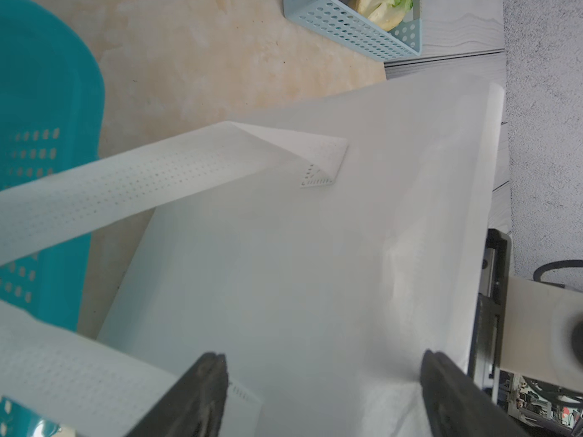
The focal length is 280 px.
With depth held fixed, what translation aligns the gripper with the teal basket at (11, 65)?
Left 156 millimetres, then up 81 millimetres

